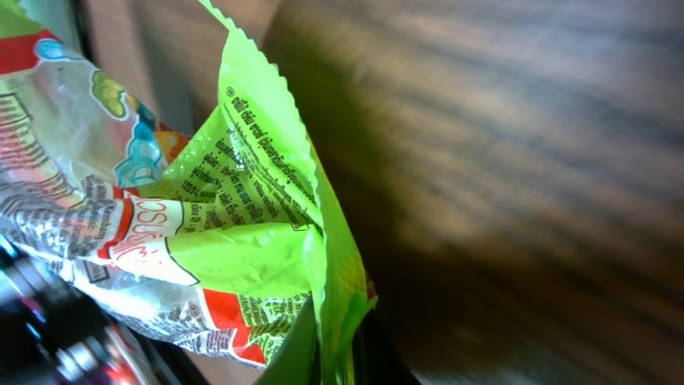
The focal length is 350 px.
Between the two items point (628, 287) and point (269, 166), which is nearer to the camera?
point (628, 287)

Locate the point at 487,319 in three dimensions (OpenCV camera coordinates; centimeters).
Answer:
(3.4, 3.0, 8.0)

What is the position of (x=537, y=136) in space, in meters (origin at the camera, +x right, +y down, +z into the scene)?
(0.034, -0.009, 0.058)

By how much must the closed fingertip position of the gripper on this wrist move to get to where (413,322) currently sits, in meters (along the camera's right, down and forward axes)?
(0.021, 0.002, 0.003)

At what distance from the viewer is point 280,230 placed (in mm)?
100

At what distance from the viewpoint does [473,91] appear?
6.2 cm

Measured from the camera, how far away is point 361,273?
8.3cm

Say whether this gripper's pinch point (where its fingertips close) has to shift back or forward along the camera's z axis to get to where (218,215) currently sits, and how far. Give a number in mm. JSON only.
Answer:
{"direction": "forward", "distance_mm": 19}

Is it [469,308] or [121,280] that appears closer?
[469,308]

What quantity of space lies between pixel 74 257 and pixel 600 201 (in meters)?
0.134

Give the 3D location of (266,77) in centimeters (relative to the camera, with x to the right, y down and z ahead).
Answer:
(-1.9, -3.0, 9.2)

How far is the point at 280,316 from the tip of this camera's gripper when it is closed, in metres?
0.021

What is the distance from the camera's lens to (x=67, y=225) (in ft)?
0.354

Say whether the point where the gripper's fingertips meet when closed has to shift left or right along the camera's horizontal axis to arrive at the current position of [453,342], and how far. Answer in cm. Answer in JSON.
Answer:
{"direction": "right", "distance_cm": 3.0}

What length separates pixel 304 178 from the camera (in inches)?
3.81

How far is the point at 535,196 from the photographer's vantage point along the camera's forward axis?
6.2cm

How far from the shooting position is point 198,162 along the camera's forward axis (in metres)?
0.120

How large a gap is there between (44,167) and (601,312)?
0.510 ft

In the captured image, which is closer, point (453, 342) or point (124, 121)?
point (453, 342)

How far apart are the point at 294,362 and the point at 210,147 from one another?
0.269 feet

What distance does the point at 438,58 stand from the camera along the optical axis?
6.4 cm

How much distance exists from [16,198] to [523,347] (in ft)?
0.492

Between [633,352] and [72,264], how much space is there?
143 mm

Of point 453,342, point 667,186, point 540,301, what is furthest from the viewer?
point 453,342

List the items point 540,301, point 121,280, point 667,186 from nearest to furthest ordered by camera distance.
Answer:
point 667,186 → point 540,301 → point 121,280

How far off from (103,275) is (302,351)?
0.083 meters

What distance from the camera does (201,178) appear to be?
120 mm
